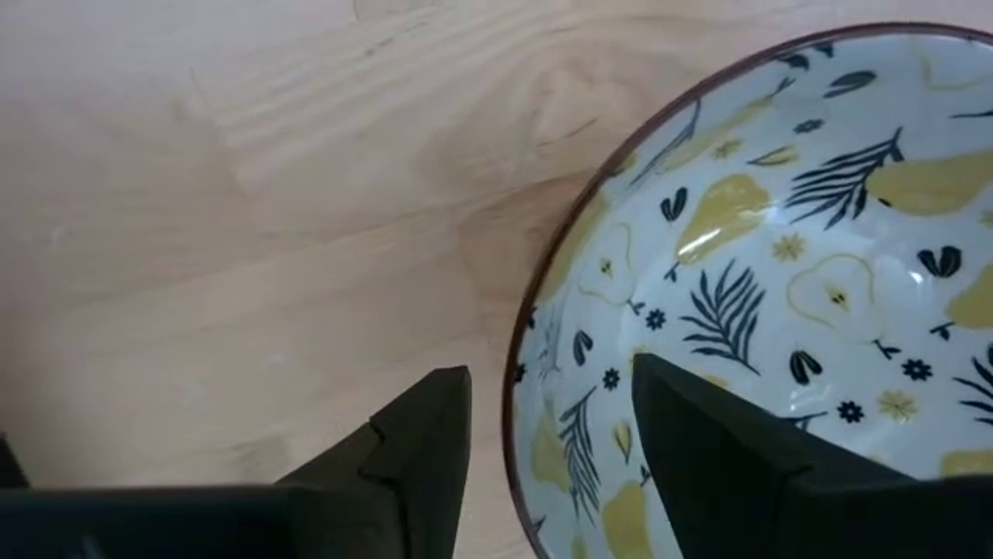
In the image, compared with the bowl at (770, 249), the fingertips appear lower.
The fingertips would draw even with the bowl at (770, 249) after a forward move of 1.0 in.
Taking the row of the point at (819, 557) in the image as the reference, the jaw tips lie above it.
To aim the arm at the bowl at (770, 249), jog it 2.3 in right and 0.8 in up.
